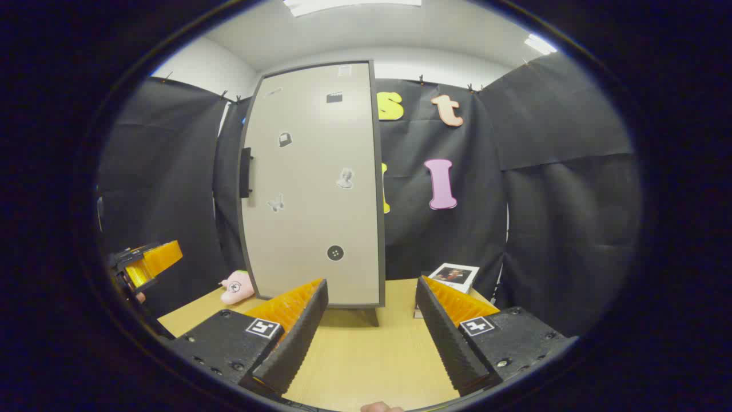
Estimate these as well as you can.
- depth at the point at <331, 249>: 0.43 m
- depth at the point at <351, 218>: 0.42 m
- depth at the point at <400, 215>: 0.99 m
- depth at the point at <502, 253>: 0.87 m
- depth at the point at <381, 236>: 0.42 m
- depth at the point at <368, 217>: 0.42 m
